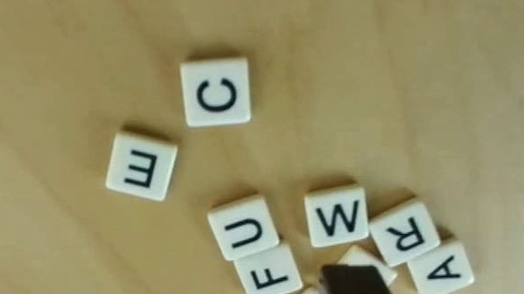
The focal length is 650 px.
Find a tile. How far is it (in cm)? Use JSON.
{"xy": [213, 78], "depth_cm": 18.4}
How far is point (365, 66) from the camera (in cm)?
18.8
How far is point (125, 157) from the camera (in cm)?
19.5
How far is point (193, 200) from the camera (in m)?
0.206
